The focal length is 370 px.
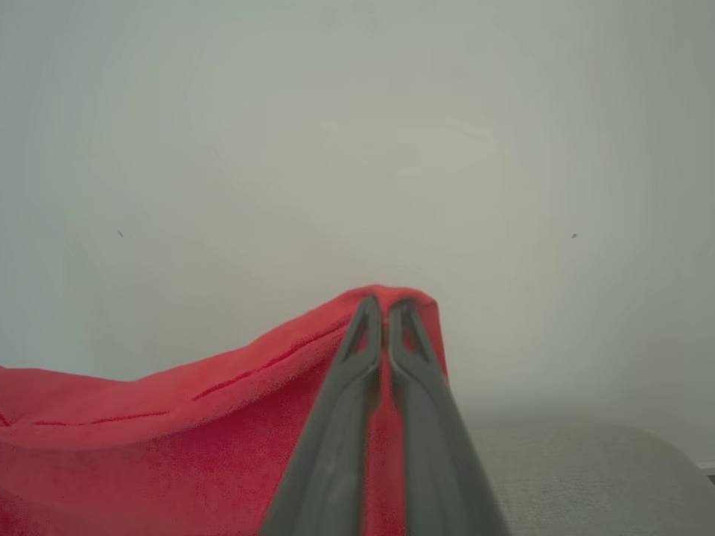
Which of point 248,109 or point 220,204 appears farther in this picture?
point 220,204

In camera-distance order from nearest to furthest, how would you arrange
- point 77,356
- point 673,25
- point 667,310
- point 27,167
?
1. point 673,25
2. point 667,310
3. point 27,167
4. point 77,356

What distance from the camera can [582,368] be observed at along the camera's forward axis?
1.577 ft

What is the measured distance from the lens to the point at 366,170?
0.424 m

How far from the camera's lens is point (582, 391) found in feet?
1.623

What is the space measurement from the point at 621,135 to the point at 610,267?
0.515 ft

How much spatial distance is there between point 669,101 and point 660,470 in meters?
0.389

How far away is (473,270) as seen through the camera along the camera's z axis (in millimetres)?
453

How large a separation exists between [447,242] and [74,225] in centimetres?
47.9

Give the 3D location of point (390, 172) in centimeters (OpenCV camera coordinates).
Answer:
(3.9, -10.8, 42.1)

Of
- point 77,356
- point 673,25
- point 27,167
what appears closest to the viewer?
point 673,25

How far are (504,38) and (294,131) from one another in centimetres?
23.0

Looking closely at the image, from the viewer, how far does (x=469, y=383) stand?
516 mm

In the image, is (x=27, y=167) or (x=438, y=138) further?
(x=27, y=167)

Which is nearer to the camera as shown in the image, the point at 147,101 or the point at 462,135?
the point at 462,135

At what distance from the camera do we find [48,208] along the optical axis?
50.4 centimetres

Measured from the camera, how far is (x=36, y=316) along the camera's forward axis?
1.901 ft

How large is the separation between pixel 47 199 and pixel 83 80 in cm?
16.1

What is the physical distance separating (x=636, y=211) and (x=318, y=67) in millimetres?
382

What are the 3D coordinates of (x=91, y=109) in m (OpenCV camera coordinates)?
(-0.293, -0.176, 0.445)

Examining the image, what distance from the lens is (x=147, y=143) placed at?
44.9cm

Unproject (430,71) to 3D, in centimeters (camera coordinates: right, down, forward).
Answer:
(7.4, -19.5, 37.2)

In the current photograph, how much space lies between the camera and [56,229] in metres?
0.515
